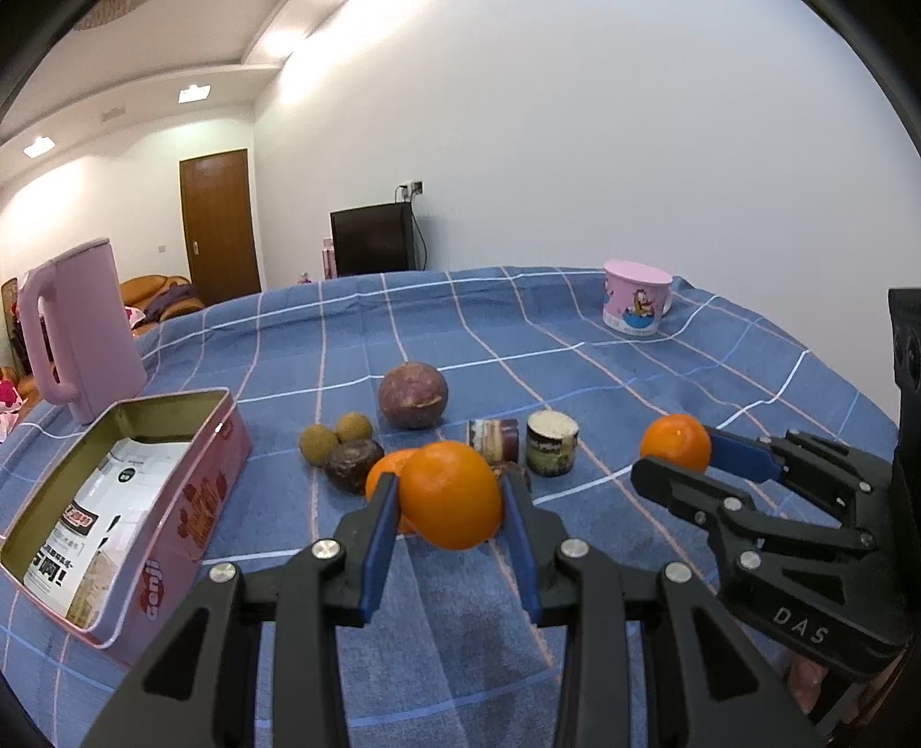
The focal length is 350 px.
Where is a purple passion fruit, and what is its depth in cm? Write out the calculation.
Position in the image: (413, 394)
Opposite edges: (378, 396), (448, 396)
Size in pixels = 448 - 378 = 70 px
Physical size ≈ 4.9 cm
Depth = focal length · physical size / size in pixels = 350 · 4.9 / 70 = 24.5 cm
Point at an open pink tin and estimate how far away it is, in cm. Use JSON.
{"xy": [189, 506], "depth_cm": 14.6}
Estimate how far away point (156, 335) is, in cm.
39.0
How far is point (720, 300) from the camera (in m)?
0.400
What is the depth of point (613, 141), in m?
0.843
